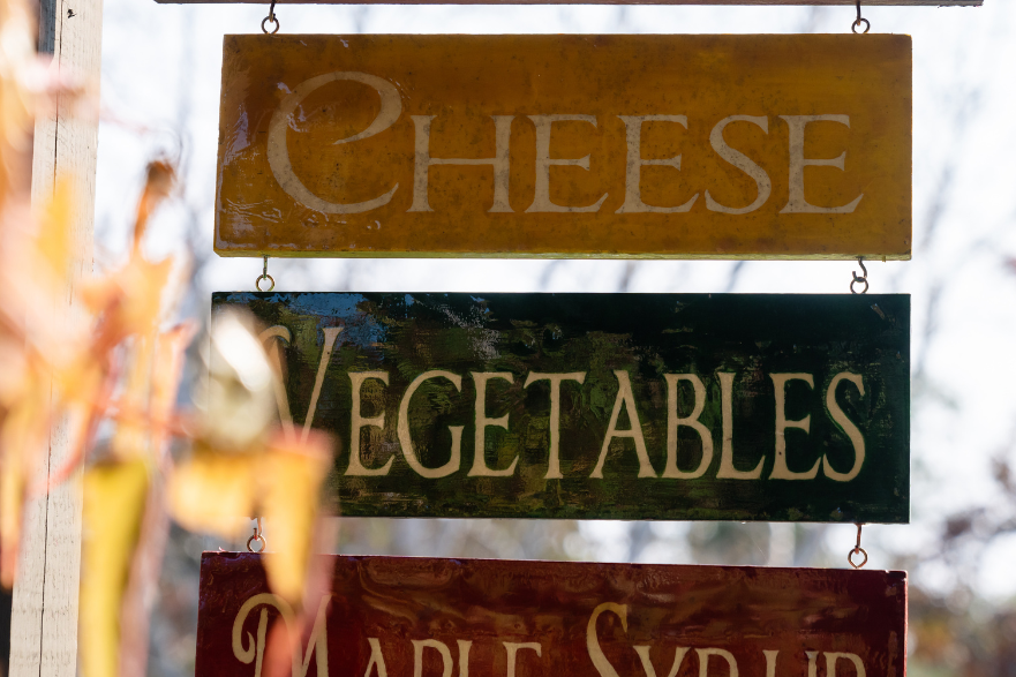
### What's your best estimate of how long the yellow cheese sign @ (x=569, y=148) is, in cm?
Approximately 49 cm.

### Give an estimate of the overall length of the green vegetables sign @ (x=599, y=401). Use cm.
Approximately 43 cm.

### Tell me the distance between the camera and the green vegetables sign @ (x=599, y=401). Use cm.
Approximately 125 cm.

